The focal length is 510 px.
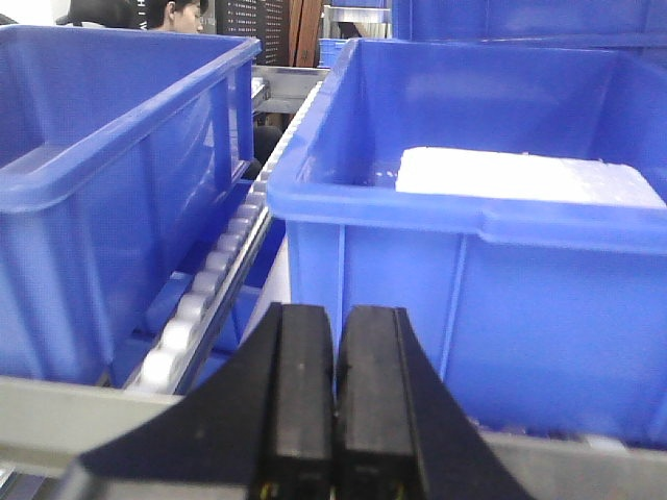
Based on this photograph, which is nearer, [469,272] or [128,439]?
[128,439]

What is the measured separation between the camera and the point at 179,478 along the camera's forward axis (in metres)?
0.062

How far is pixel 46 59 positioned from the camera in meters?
0.675

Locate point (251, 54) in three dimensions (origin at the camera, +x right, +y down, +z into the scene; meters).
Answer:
(-0.088, -0.218, 0.651)

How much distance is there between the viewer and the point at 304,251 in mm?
297

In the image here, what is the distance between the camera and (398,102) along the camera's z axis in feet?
2.295

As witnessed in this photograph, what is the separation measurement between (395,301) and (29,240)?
216mm

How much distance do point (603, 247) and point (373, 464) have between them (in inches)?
8.71

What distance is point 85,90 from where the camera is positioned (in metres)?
0.686

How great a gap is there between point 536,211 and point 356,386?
0.201 meters

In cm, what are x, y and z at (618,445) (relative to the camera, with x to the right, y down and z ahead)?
(19.5, 14.4, 34.1)

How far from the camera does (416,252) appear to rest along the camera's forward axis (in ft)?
0.948

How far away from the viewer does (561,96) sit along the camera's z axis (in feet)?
2.190

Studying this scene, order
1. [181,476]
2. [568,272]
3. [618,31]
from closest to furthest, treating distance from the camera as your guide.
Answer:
[181,476] → [568,272] → [618,31]

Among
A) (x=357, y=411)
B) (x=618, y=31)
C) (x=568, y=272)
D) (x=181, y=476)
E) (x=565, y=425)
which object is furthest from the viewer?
(x=618, y=31)

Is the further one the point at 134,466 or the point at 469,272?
the point at 469,272

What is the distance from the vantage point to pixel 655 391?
32.6 centimetres

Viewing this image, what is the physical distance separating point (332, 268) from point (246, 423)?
0.227 m

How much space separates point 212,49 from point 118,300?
379 mm

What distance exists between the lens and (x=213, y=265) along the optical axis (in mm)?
516

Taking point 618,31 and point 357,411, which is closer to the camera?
point 357,411

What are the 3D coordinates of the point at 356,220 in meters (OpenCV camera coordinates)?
(0.018, -0.004, 0.266)

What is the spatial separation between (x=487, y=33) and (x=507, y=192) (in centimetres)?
29.4
